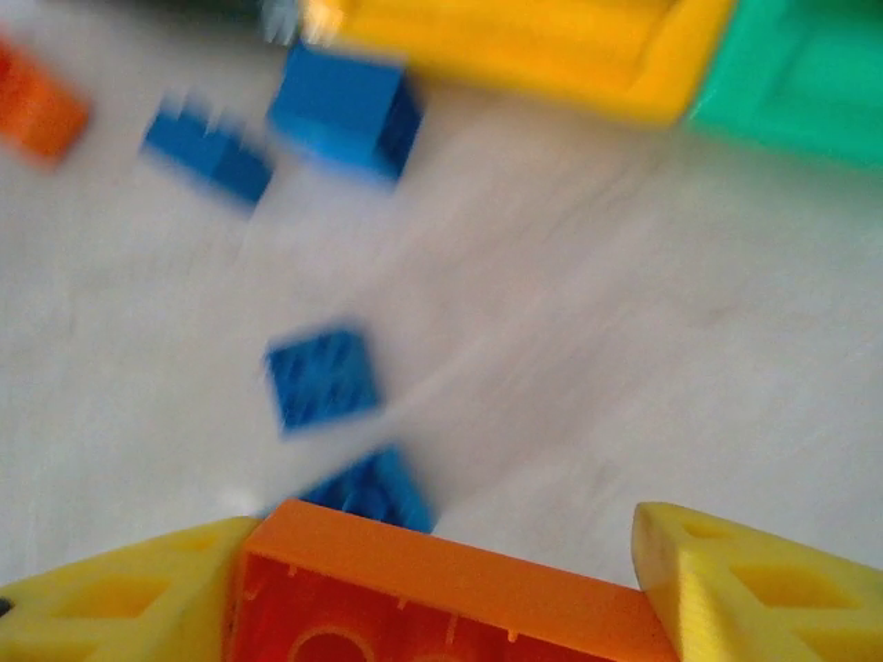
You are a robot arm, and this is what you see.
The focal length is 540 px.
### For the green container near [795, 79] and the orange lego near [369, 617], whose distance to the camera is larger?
The green container

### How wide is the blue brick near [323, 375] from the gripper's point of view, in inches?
1.3 in

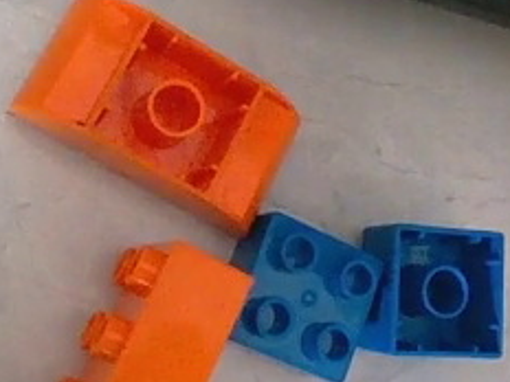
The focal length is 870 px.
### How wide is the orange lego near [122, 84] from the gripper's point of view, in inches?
1.3 in

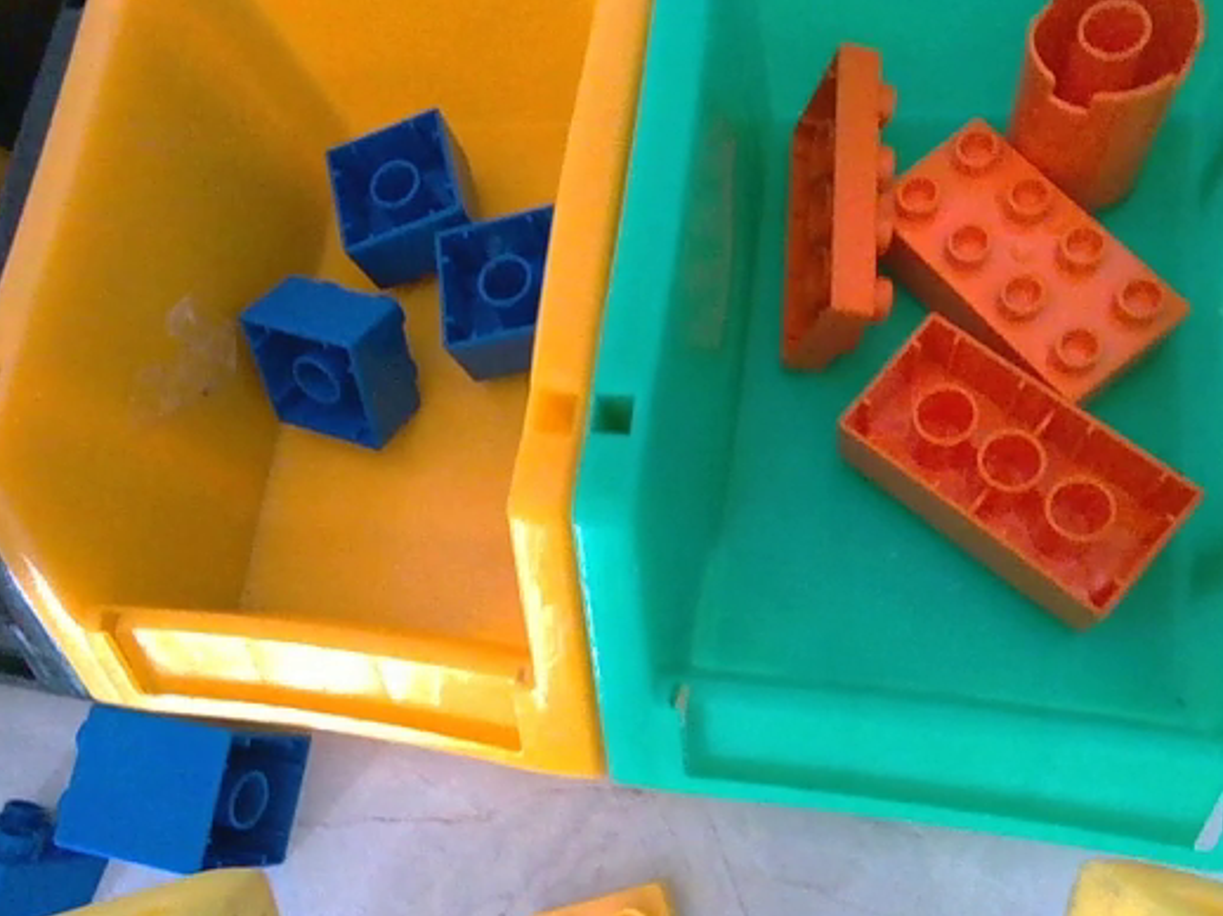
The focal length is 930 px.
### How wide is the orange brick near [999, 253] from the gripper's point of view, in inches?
1.3 in

